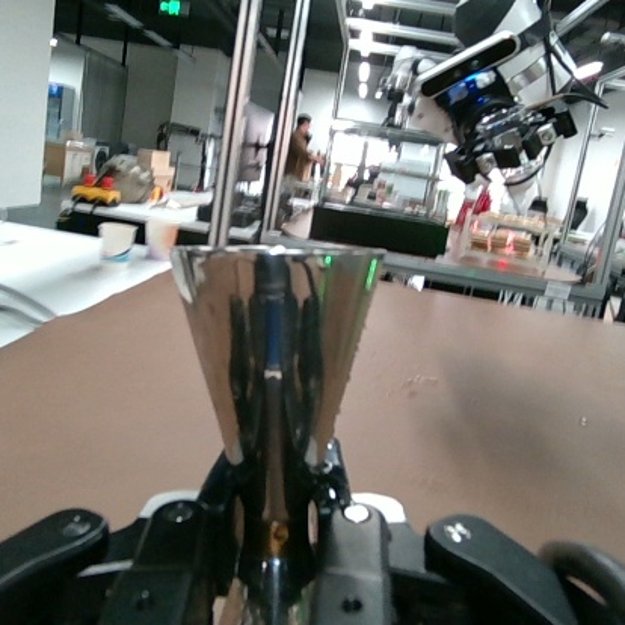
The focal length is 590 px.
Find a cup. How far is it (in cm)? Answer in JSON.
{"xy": [118, 236], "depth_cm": 114.5}
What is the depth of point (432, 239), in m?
2.084
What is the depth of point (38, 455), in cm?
44.7
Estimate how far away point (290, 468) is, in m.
0.122
